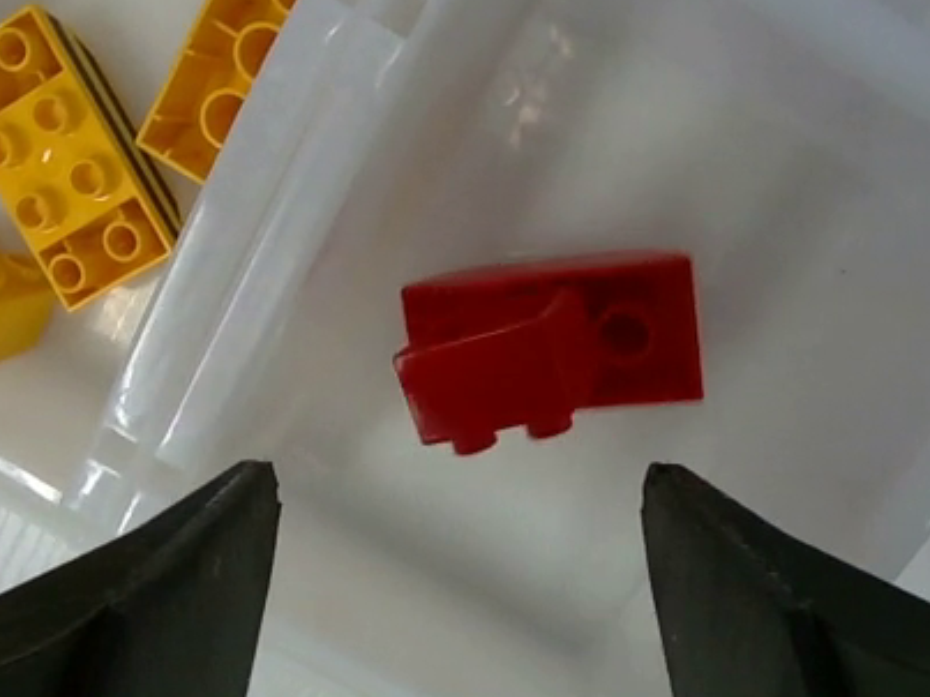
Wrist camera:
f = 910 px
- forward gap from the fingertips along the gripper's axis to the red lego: 1.6 inches.
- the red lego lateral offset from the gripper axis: Right: 0.6 inches.
